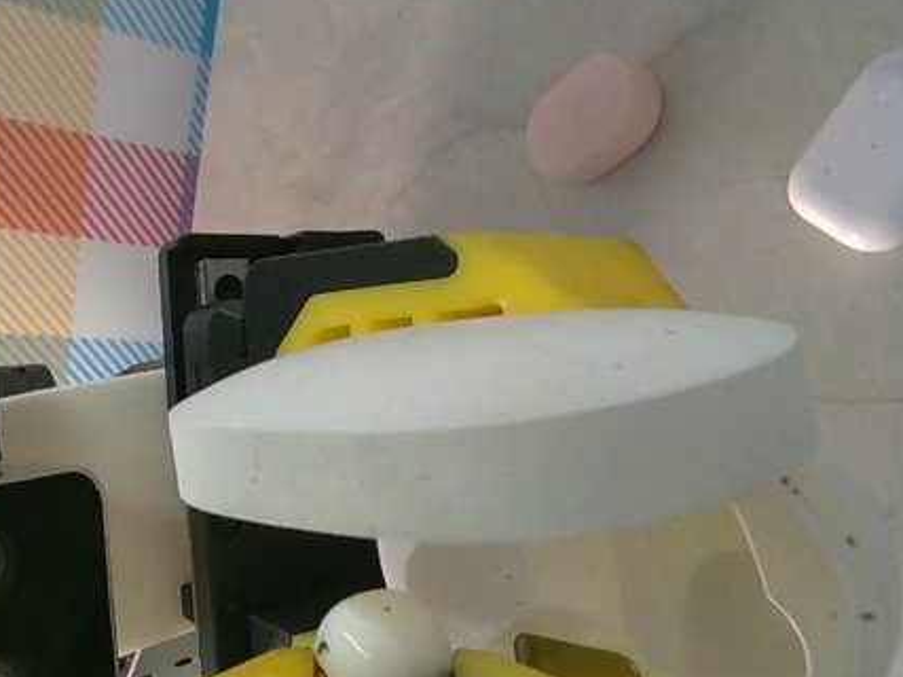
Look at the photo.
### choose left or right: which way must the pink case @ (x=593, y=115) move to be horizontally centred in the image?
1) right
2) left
2

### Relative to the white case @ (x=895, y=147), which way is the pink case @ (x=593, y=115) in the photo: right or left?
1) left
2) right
1

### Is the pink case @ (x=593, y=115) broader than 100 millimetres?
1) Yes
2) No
2

